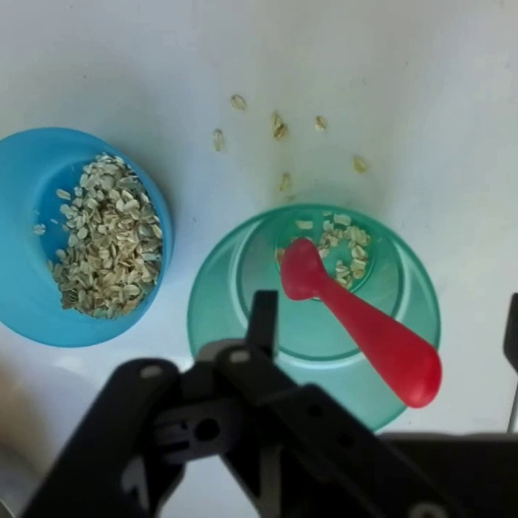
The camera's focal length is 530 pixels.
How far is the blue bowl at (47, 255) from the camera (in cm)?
30.0
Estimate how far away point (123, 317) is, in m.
0.306
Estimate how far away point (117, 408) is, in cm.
10.0
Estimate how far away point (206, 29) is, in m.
0.299
